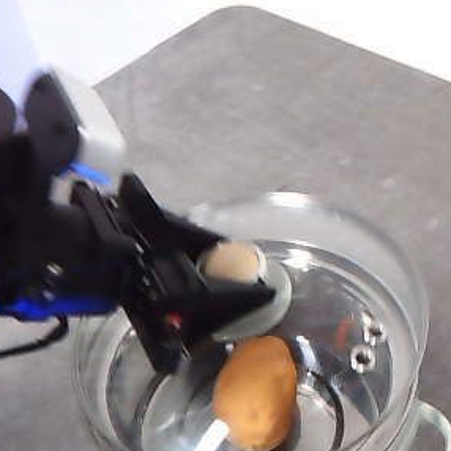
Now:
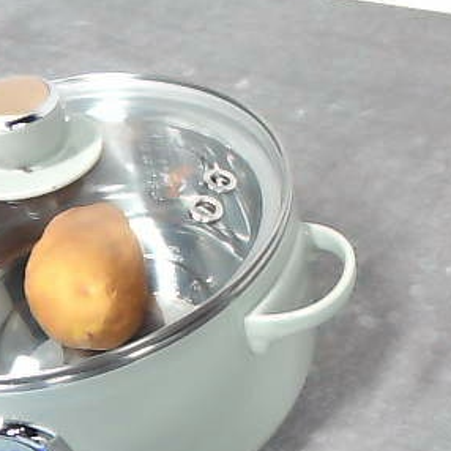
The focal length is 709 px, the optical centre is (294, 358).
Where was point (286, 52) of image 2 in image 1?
[430, 153]
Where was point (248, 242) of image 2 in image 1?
[377, 396]
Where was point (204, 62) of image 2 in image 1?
[358, 152]
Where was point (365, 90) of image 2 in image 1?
out of view
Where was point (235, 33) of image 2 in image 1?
[389, 123]
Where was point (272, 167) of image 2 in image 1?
[405, 357]
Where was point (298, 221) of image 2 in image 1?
[418, 402]
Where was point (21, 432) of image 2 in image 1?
out of view
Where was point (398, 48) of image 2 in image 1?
out of view
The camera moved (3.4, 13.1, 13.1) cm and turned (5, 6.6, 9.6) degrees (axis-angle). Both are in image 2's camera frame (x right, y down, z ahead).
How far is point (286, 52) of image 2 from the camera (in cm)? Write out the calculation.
Match in image 1: (430, 153)
Lens distortion: small
With the camera's turn undone = (430, 153) rotated by (-5, -6.6, -9.6) degrees = (316, 208)
Disparity in y = 208 − 52 = 156 px
Pixels from centre = 208 − 358 = -150 px
Depth = (focal length × move down − pixels from centre × move ahead) ÷ disparity = (709 × 13.1 − (-150) × 13.1) ÷ 156 = (9287.9 − (-1965)) ÷ 156 = 11252.9 ÷ 156 = 72.1 cm
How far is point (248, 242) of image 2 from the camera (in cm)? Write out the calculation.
Match in image 1: (377, 396)
Lens distortion: small
With the camera's turn undone = (377, 396) rotated by (-5, -6.6, -9.6) degrees = (306, 450)
Disparity in y = 450 − 242 = 208 px
Pixels from centre = 450 − 358 = 92 px
Depth = (focal length × move down − pixels from centre × move ahead) ÷ disparity = (709 × 13.1 − 92 × 13.1) ÷ 208 = (9287.9 − 1205.2) ÷ 208 = 8082.7 ÷ 208 = 38.9 cm
